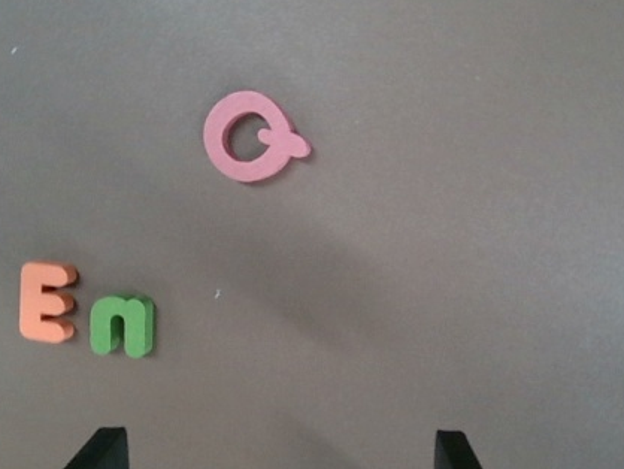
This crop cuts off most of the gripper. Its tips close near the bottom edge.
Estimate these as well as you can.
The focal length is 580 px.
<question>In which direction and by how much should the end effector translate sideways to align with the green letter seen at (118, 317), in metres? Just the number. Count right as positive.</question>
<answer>-0.068</answer>
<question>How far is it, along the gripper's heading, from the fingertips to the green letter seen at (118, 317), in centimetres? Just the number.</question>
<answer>6.8</answer>
